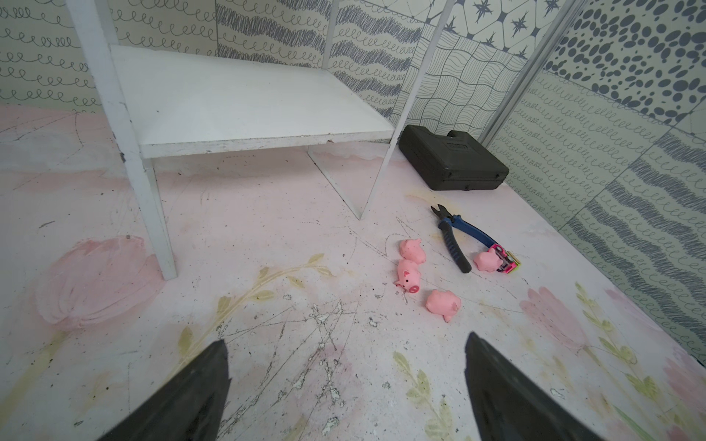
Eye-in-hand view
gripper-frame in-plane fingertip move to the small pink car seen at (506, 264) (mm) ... right 281; down 183
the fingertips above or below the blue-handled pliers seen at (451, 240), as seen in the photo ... below
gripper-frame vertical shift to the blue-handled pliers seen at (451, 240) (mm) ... down 151
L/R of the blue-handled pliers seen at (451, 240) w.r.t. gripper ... right
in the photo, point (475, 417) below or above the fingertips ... below
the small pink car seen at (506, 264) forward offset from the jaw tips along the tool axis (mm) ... 291
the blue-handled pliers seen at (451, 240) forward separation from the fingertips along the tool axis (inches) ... 12.4
